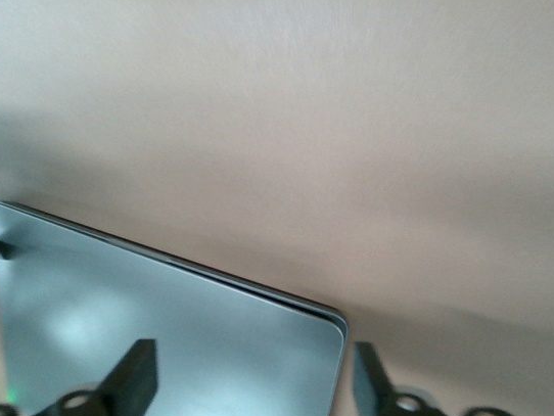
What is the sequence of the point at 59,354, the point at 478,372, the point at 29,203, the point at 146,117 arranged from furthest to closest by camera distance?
the point at 59,354
the point at 29,203
the point at 146,117
the point at 478,372

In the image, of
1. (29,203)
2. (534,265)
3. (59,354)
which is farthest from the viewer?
(59,354)

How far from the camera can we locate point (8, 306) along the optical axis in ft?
1.144

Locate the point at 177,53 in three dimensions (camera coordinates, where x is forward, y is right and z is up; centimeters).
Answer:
(23.5, -5.9, 9.1)

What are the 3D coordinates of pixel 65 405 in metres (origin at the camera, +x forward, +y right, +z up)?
(0.107, -0.057, -0.054)

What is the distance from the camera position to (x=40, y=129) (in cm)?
29.0

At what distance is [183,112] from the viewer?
0.243 meters

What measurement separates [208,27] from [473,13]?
0.137 meters

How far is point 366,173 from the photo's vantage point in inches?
8.30

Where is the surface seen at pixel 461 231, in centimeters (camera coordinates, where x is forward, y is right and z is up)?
(20.0, 9.4, -1.2)

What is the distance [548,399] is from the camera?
0.203 metres

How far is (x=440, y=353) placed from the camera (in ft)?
0.719

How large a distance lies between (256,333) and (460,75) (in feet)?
0.614

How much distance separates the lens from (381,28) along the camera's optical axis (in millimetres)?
191

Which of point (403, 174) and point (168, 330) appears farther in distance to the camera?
point (168, 330)

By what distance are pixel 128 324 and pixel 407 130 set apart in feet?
0.778

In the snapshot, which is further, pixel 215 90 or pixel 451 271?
pixel 215 90

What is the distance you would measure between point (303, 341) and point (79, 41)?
0.787 feet

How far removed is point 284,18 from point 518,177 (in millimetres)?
141

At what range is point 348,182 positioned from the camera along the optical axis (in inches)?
8.48

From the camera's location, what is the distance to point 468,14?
0.177 meters

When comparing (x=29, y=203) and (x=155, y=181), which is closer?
(x=155, y=181)

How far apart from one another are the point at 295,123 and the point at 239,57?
0.160 feet
